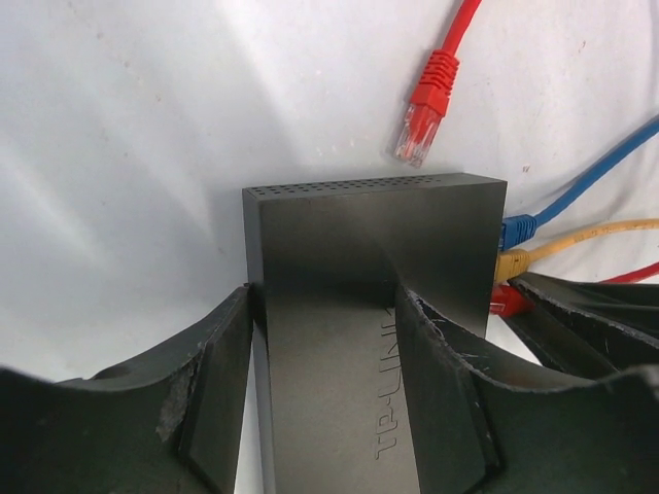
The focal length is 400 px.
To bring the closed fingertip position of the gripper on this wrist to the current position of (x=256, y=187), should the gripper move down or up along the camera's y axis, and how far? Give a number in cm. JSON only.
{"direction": "up", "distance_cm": 3.9}

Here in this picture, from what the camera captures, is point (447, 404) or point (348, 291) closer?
point (447, 404)

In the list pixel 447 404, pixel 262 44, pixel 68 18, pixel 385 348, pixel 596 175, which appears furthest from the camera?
pixel 596 175

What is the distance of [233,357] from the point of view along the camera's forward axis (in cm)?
10.8

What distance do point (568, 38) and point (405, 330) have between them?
15.8 centimetres

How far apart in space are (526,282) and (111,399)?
184 millimetres

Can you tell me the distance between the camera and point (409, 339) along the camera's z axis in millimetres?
122

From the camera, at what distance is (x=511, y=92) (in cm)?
17.7

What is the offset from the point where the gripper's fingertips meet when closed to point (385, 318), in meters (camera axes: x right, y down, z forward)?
(0.021, 0.008, 0.001)

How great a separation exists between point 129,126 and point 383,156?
0.299 ft

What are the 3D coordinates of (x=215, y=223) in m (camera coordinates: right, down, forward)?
(-0.041, -0.009, 0.141)

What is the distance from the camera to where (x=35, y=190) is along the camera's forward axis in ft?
0.380

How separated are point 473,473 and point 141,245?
0.115 meters

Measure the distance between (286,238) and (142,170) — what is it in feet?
0.166

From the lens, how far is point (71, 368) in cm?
13.5

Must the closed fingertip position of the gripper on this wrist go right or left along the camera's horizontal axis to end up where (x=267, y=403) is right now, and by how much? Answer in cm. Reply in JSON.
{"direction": "left", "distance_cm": 2.2}

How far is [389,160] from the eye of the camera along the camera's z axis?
0.532ft

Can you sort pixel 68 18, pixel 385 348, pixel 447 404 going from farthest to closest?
pixel 385 348 → pixel 68 18 → pixel 447 404

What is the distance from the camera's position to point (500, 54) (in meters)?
0.169

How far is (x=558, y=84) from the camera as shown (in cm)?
18.7

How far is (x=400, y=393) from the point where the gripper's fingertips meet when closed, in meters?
0.053

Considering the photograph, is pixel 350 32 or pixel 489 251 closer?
pixel 350 32

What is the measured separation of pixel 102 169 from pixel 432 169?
0.408ft

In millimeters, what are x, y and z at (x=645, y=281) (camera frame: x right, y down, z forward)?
(210, 21, 268)

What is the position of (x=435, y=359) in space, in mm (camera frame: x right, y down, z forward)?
(23, 25, 92)

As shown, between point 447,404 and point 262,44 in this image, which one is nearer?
point 447,404

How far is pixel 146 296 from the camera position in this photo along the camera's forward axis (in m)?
0.138
